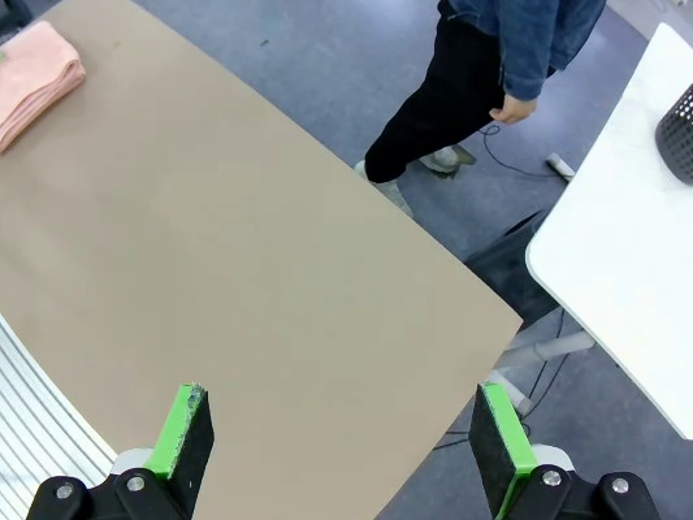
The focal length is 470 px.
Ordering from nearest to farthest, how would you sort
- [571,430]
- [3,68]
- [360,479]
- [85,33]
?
1. [360,479]
2. [3,68]
3. [85,33]
4. [571,430]

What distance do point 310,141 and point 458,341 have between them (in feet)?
1.388

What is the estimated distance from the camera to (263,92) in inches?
72.84

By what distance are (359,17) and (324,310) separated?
6.020 ft

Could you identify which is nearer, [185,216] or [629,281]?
[185,216]

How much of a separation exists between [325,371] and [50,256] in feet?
1.612

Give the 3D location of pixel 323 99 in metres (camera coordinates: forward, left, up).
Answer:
(1.882, 0.093, 0.667)

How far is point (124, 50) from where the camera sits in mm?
815

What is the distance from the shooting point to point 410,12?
2134 millimetres

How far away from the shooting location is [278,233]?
0.748m

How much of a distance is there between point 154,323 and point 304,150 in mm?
384

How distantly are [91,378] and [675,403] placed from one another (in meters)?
1.092

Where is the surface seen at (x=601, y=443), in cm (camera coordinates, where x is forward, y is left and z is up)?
(168.3, -108.5, -76.3)

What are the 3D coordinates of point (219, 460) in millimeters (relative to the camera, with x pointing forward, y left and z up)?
(627, 184, -293)

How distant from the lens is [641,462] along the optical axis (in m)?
1.687

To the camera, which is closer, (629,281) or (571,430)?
(629,281)

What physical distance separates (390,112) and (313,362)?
1.463 metres

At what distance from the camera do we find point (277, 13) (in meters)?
2.004

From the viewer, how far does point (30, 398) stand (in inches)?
28.41

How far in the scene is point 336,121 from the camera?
73.13 inches

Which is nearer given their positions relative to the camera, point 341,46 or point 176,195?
point 176,195

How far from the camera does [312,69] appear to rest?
1.922 meters

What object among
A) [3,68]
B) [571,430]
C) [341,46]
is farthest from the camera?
[341,46]
